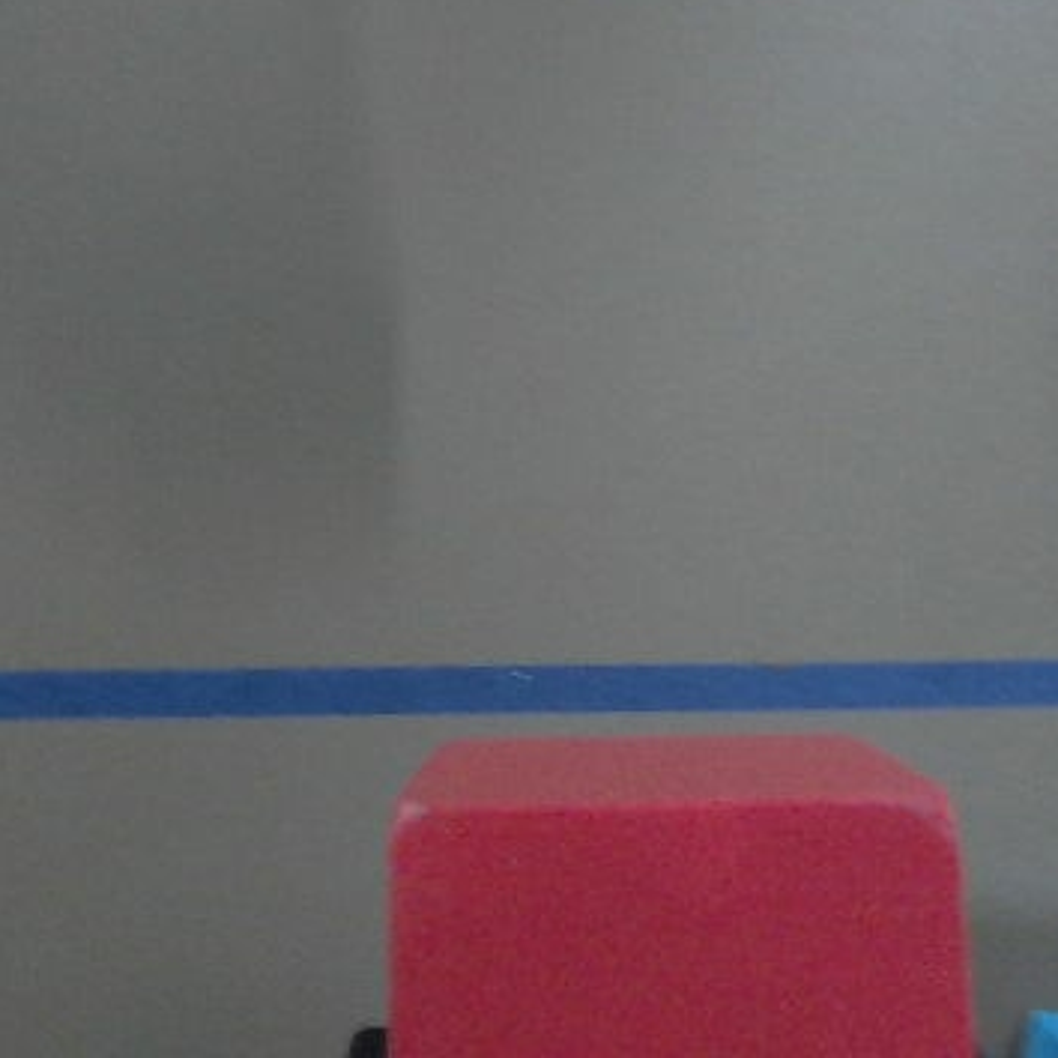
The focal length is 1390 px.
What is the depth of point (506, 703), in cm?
29.6
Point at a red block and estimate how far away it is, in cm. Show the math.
Location: (748, 895)
Opposite edges: (393, 896), (960, 896)
Apparent size = 960 - 393 = 567 px
True size ≈ 5.7 cm
Depth = focal length * true size / apparent size = 1390 * 5.7 / 567 = 14.0 cm
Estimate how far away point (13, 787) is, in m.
0.288
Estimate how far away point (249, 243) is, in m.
0.299
